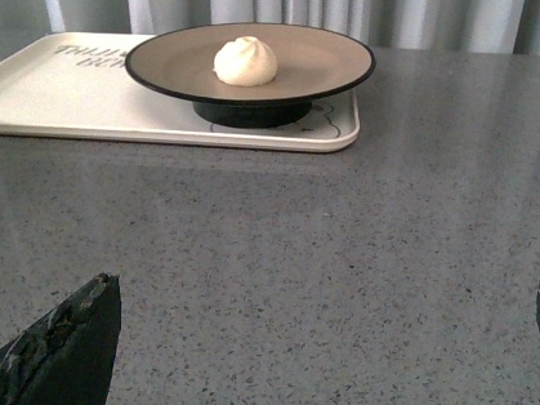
Q1. Length of the straight line joining the cream tray at x=32, y=85 and the white bun at x=246, y=61? Report lengths in cm. Format: JSON
A1. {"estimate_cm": 24.7}

Q2. What distance is the white bun at x=246, y=61 from the camera at? Report lengths in cm. Format: JSON
A2. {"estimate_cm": 45.0}

Q3. How far would I have to move to get from the surface at x=507, y=248 to the grey speckled table at x=379, y=234 in a straight line? Report lengths in cm. Format: JSON
A3. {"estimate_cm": 7.8}

Q4. By how much does the camera's distance to the cream tray at x=32, y=85 exceed its distance to the grey speckled table at x=379, y=234? Report lengths in cm. Format: JSON
A4. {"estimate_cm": 21.1}

Q5. please estimate depth for the black-rimmed plate at x=315, y=58
Report lengths in cm. Format: JSON
A5. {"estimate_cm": 50.9}

